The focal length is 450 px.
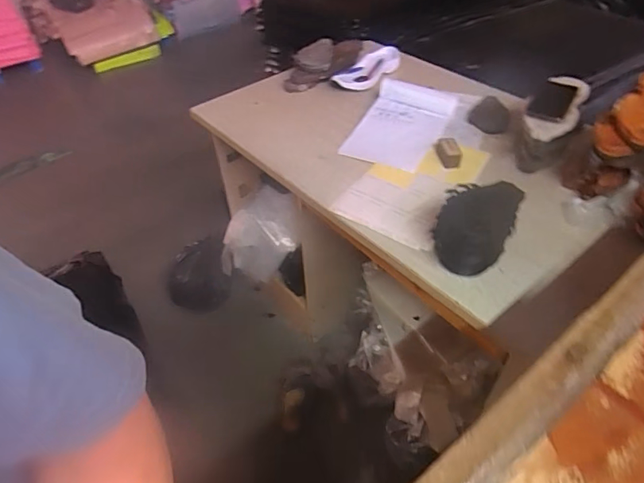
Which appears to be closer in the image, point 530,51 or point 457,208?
point 457,208

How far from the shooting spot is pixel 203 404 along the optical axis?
1444 millimetres

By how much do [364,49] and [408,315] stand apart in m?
0.816

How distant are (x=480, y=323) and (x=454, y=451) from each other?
37.4 cm

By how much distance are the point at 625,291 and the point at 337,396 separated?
0.982 metres

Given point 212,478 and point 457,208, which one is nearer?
point 457,208

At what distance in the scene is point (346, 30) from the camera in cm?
154.9

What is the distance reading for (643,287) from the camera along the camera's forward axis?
0.485m

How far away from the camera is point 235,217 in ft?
4.584

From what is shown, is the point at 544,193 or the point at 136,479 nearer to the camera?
the point at 136,479

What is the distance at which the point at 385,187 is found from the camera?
93.9cm

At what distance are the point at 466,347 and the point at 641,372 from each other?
0.719m

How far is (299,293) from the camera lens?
57.19 inches

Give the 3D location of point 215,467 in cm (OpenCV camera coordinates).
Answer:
(-31.0, 65.7, 130.8)

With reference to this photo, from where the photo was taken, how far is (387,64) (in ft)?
4.235

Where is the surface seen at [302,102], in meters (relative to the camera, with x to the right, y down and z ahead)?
(-0.052, -0.376, 1.216)

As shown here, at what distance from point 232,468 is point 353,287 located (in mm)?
637

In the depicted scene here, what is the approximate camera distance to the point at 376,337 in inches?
49.32

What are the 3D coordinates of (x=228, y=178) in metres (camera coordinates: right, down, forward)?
(-0.286, -0.193, 1.371)

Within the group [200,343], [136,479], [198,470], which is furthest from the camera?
[200,343]

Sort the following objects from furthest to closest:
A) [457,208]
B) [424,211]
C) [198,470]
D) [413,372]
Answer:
1. [198,470]
2. [413,372]
3. [424,211]
4. [457,208]

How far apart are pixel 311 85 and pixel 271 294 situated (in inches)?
27.83

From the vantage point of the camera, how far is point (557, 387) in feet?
1.329
